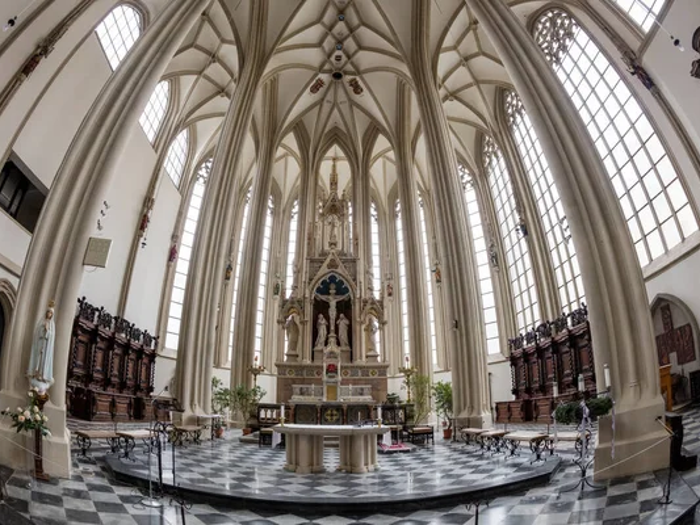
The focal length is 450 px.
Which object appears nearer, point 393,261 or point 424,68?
point 424,68

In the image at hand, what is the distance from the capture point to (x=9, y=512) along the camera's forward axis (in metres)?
4.33

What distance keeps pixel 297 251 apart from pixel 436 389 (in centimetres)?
1340

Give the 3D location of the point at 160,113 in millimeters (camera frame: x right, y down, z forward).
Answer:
(-8693, -6852, 20898)

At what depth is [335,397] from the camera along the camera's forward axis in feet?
54.6

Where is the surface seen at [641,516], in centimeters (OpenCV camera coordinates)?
(294, 256, 456)

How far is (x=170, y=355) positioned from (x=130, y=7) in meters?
15.5

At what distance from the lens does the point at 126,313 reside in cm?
2004

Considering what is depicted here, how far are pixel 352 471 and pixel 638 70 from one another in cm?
1275

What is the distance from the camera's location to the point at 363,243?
90.4 feet

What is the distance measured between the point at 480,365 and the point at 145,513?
12.8 metres

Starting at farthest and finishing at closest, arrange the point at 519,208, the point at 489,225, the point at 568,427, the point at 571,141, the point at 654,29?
the point at 489,225 → the point at 519,208 → the point at 568,427 → the point at 654,29 → the point at 571,141

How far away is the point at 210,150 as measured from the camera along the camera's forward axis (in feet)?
85.5

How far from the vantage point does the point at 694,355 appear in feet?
38.4

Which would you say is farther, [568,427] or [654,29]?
[568,427]

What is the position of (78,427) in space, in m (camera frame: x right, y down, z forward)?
(-6.95, 4.21, 11.63)

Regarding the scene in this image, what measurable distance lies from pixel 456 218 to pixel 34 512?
15.3 meters

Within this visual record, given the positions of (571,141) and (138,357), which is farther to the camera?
(138,357)

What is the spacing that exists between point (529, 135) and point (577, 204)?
13.3 meters

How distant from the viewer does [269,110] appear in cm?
2488

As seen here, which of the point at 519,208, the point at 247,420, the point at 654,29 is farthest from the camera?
the point at 519,208

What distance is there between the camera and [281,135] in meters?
25.5

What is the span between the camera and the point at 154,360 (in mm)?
20899
